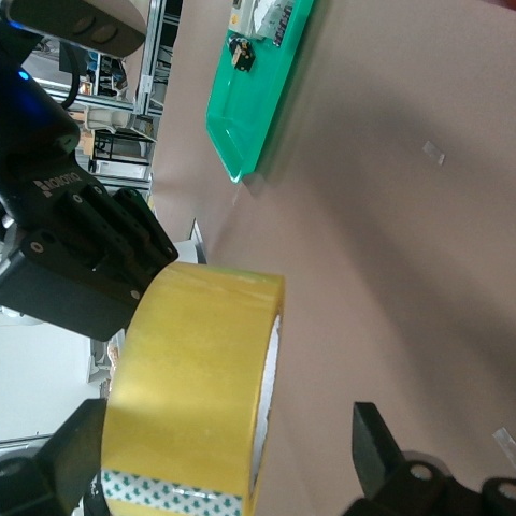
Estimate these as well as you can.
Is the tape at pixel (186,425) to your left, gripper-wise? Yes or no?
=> yes
